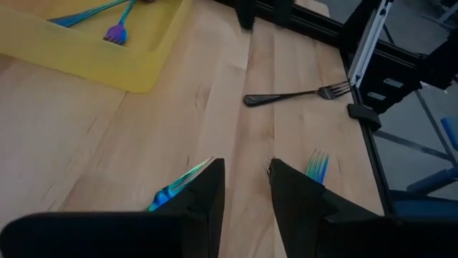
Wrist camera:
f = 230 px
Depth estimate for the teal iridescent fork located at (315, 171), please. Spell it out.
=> Twenty-eight centimetres
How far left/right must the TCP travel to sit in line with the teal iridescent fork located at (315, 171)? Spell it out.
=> Right nine centimetres
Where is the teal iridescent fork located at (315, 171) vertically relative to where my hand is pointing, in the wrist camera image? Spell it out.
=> Down nine centimetres
